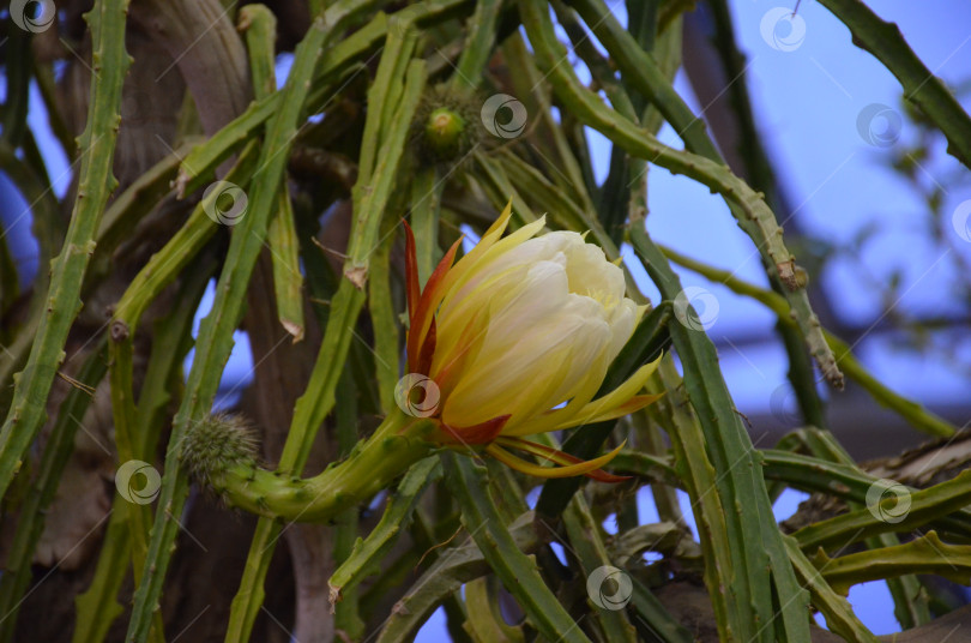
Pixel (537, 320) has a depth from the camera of 70.9 cm.
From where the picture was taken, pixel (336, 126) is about 110.6 cm away.
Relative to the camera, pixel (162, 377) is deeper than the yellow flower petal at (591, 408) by 26.1 cm.
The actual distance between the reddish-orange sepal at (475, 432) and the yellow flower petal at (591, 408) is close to 6.9 cm.
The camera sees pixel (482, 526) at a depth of 80.1 cm.
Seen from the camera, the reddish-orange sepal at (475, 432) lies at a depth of 71.8 cm.
